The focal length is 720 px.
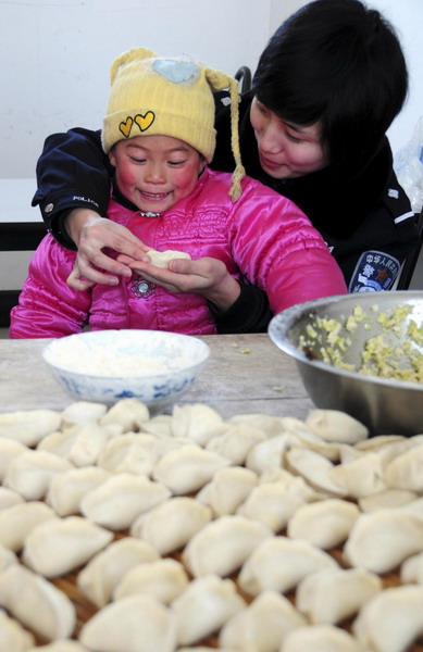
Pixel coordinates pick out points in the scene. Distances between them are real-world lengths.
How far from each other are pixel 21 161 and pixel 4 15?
0.78 m

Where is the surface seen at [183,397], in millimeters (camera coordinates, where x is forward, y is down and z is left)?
(965, 96, 38)

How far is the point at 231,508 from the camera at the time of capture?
652 mm

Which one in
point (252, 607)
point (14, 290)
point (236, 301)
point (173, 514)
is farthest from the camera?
point (14, 290)

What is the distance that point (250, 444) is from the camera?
2.44 feet

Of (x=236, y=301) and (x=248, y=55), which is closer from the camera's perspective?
(x=236, y=301)

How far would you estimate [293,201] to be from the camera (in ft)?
5.56

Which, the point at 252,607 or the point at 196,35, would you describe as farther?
the point at 196,35

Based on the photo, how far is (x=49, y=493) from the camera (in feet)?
2.17

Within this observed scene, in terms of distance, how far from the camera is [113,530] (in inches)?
25.3

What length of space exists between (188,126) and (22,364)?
2.10 feet

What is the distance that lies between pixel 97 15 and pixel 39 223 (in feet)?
6.78

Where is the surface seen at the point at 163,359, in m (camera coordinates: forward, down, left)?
(0.98, 0.05, 0.07)

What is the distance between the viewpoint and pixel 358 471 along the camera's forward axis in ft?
2.22

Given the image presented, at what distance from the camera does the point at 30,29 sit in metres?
3.96

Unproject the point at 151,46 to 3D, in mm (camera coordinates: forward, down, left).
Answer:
(4172, -1625, 347)

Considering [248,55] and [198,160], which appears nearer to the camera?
[198,160]

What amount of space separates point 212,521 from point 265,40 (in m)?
4.07

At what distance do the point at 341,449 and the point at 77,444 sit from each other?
268 millimetres

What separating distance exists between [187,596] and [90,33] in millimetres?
4025

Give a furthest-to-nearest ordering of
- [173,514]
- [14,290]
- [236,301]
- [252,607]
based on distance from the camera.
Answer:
[14,290] → [236,301] → [173,514] → [252,607]

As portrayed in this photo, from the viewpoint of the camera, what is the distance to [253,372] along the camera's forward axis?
1.09 metres

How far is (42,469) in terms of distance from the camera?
0.69m
